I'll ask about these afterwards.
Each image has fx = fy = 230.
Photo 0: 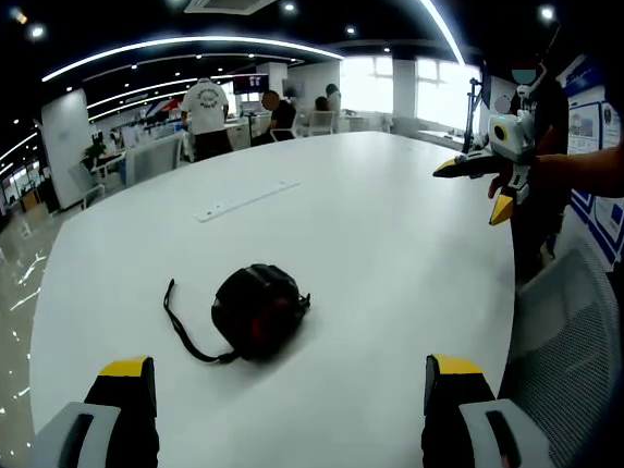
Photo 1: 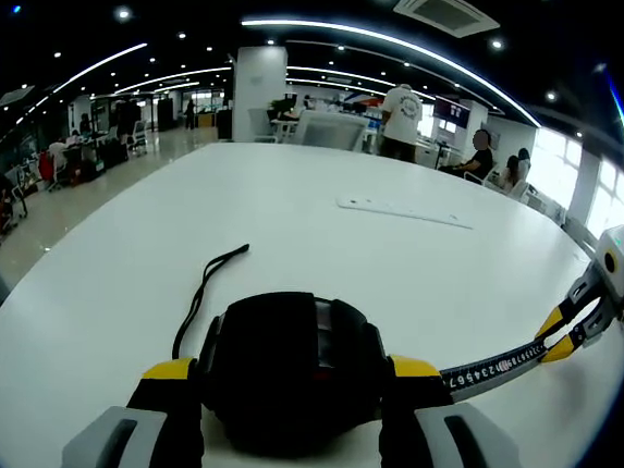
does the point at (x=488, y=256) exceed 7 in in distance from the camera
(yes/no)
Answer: Yes.
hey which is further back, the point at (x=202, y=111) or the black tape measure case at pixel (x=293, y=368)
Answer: The point at (x=202, y=111).
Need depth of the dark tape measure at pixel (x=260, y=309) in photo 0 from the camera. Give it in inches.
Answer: ~7.2 in.
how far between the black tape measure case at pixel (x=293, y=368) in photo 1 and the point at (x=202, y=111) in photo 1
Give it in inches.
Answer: ~248.4 in.
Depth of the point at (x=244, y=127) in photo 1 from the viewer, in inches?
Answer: ~180.4 in.
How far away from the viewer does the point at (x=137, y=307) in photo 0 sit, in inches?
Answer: ~9.8 in.
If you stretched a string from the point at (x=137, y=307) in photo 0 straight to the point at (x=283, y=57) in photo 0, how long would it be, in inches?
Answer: ~266.5 in.
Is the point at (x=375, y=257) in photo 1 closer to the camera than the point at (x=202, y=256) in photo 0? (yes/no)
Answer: Yes.
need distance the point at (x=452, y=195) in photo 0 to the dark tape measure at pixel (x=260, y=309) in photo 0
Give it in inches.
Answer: ~25.2 in.
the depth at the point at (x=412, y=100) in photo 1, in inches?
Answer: ~82.1 in.
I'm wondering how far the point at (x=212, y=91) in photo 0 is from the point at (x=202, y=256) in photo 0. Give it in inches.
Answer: ~104.3 in.
